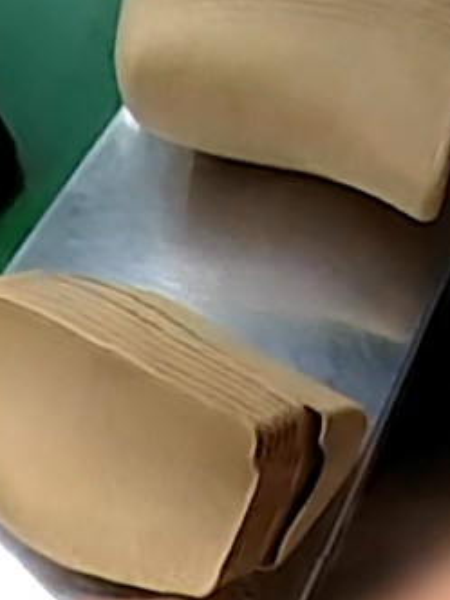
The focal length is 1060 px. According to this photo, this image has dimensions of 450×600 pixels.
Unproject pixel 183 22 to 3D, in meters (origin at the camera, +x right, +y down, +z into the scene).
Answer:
(-0.020, -0.141, 0.576)

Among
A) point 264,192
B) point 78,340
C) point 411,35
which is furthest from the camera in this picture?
point 264,192

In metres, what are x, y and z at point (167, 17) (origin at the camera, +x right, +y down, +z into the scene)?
(-0.028, -0.144, 0.579)

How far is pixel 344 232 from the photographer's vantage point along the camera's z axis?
67.8 centimetres

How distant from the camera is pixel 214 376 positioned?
17.49 inches

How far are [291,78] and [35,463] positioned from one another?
23.7 cm

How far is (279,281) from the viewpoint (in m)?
0.67

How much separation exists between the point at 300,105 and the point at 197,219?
0.12 meters

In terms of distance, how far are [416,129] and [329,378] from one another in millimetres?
137

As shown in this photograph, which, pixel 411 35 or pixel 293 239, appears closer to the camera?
pixel 411 35

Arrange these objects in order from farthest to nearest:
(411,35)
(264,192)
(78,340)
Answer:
(264,192) > (411,35) > (78,340)

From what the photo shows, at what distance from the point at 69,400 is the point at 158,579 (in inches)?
3.41

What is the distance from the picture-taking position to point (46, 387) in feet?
1.54

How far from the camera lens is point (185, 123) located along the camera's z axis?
0.61 m

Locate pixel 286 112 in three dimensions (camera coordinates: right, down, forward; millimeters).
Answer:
(33, -97, 574)

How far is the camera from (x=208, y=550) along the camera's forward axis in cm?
44.7

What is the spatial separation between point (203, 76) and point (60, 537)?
0.25 meters

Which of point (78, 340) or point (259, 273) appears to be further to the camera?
point (259, 273)

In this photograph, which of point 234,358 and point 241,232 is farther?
point 241,232

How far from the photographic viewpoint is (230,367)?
0.46m

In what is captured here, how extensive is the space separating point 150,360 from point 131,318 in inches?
1.36

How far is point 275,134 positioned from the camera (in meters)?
0.59

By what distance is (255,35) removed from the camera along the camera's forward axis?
571 millimetres
